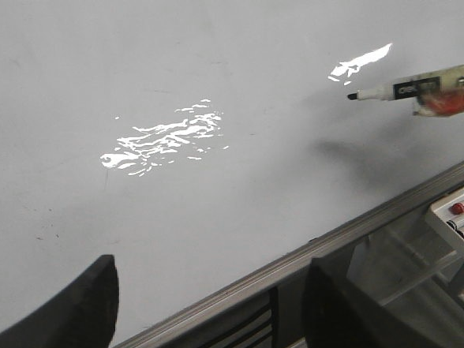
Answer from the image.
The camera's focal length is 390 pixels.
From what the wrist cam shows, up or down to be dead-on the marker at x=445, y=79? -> up
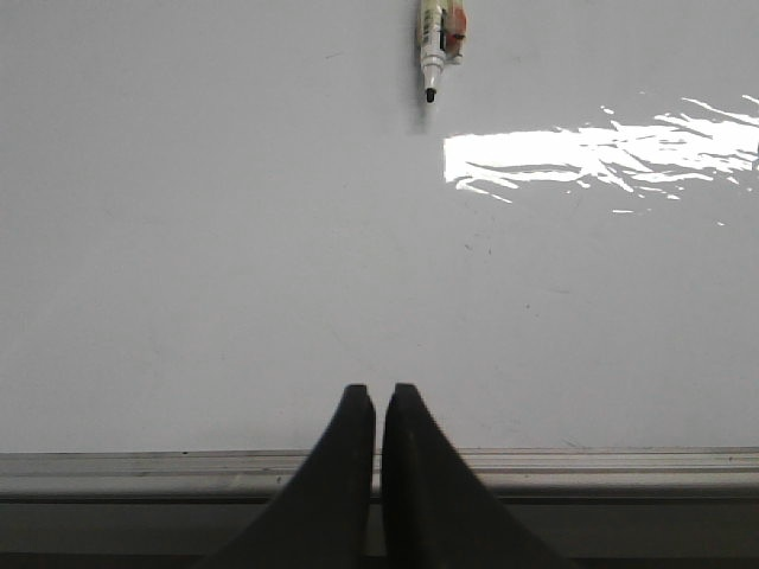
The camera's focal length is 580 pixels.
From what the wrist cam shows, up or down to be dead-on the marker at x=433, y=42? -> up
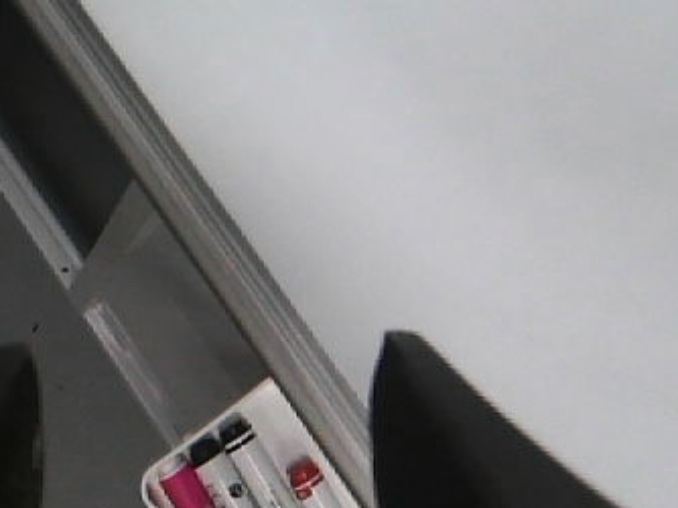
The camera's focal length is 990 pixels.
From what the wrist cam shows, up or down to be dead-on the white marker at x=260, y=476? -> down
